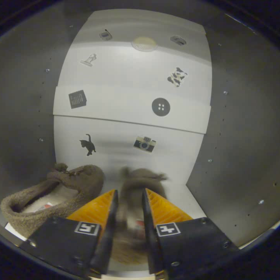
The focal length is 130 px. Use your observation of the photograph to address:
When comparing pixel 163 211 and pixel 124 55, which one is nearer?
pixel 163 211

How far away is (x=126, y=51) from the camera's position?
205 mm

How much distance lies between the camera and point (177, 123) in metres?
0.249

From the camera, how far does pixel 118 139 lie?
0.247 m

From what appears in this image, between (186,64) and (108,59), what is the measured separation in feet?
0.551

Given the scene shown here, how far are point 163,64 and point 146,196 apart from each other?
271 mm

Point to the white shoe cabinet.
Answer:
(6, 116)

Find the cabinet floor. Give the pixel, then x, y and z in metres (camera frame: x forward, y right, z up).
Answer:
[185, 196], at (0.246, 0.104, -0.142)

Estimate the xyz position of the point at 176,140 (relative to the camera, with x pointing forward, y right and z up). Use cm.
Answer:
(25.8, 7.6, 0.1)

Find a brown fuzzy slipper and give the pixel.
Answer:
(134, 229)

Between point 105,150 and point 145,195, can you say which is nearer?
point 145,195

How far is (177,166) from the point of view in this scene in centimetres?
27.4

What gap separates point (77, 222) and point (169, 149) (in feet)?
0.751

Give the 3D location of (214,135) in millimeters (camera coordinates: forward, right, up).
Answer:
(227, 151, 12)

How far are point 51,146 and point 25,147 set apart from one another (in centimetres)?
8.4

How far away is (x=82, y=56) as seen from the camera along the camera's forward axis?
0.197 m

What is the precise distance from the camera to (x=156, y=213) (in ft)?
0.306

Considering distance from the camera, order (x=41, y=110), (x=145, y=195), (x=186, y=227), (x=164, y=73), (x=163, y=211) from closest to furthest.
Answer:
1. (x=186, y=227)
2. (x=163, y=211)
3. (x=145, y=195)
4. (x=41, y=110)
5. (x=164, y=73)

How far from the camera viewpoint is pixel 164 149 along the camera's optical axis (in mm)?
260

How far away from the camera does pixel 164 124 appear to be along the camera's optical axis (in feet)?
0.812

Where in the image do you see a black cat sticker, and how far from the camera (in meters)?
(87, 145), 0.245 meters
